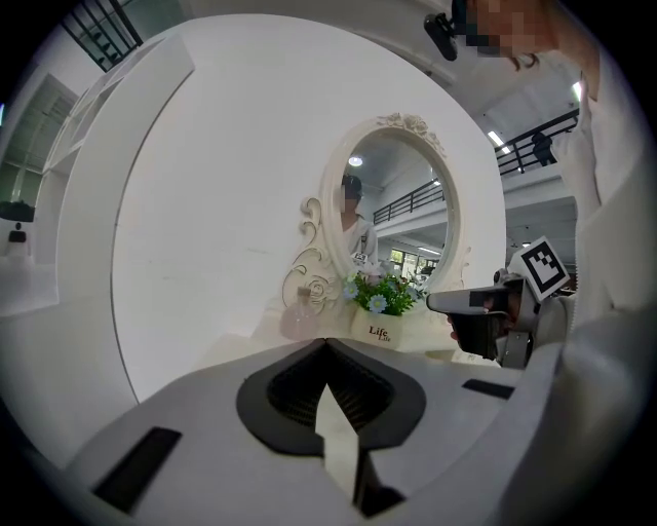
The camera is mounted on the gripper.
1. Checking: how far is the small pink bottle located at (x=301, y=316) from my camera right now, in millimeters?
376
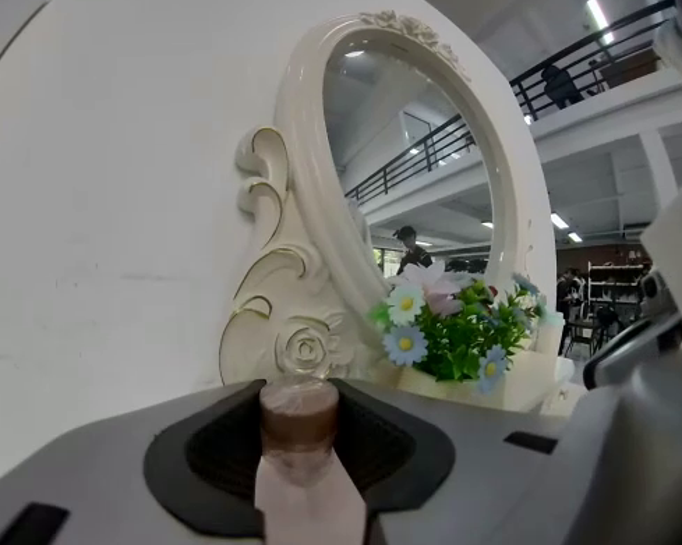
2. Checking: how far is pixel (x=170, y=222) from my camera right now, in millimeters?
161
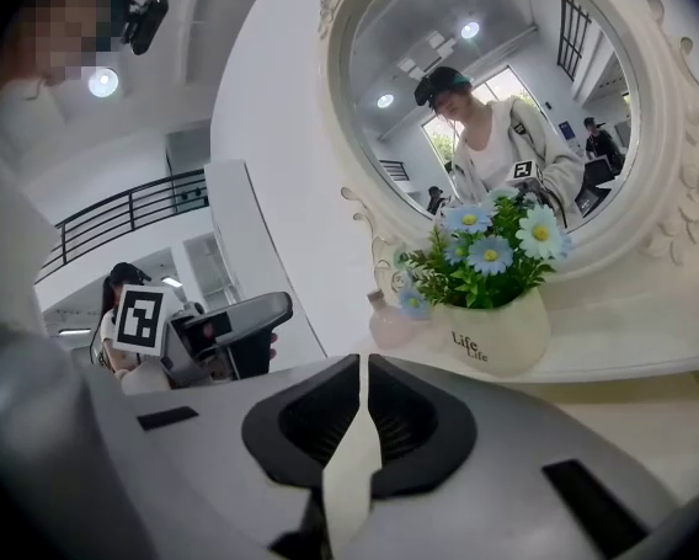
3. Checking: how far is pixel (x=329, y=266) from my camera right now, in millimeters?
602
